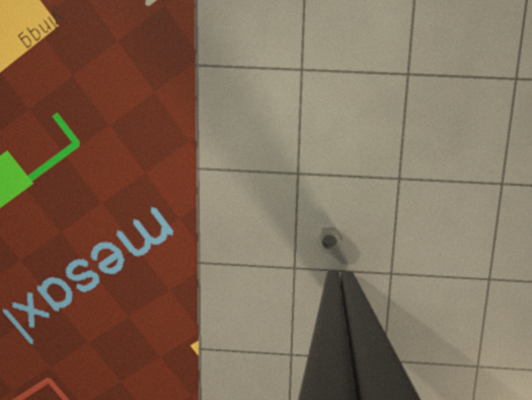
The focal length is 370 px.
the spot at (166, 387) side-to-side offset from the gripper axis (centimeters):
left: 8.2
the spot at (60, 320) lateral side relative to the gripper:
left
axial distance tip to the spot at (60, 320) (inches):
0.3
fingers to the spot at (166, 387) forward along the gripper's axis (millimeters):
8
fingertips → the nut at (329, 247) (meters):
0.018
